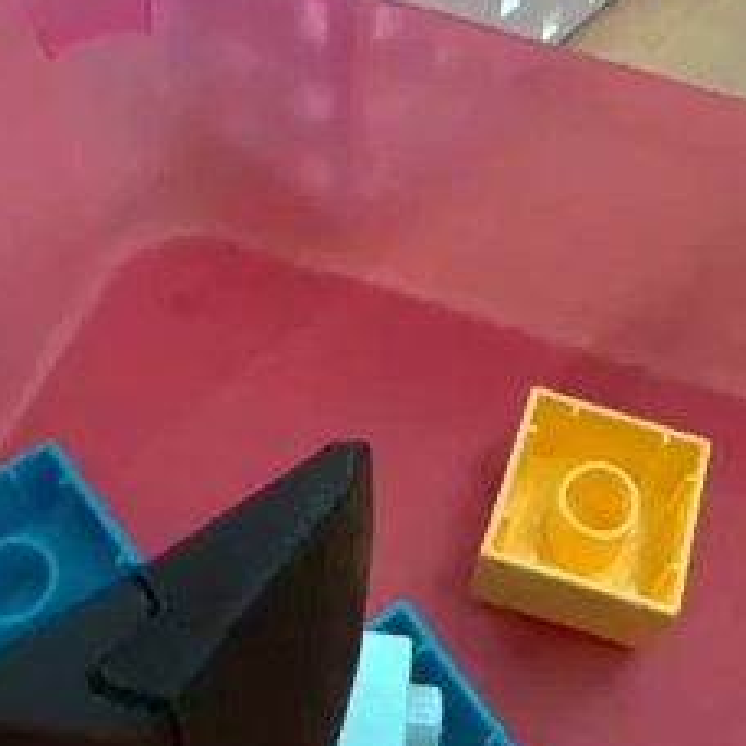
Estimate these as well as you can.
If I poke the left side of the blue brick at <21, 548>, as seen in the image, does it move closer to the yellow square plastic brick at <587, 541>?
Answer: Yes
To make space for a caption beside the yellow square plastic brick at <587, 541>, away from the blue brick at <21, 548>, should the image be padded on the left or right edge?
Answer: Right
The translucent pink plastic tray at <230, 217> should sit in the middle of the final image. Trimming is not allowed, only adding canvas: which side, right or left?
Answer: Left
